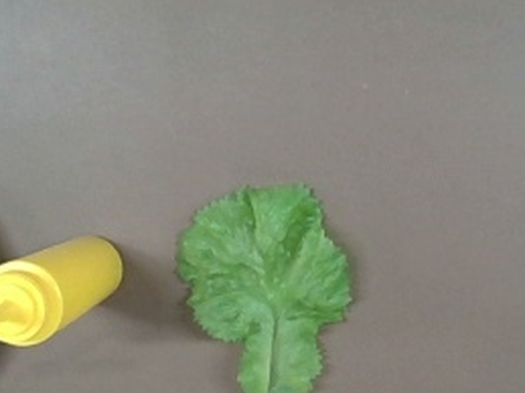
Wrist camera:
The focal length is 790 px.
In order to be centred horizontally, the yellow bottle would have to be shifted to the right.
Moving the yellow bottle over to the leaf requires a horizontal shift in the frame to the right.
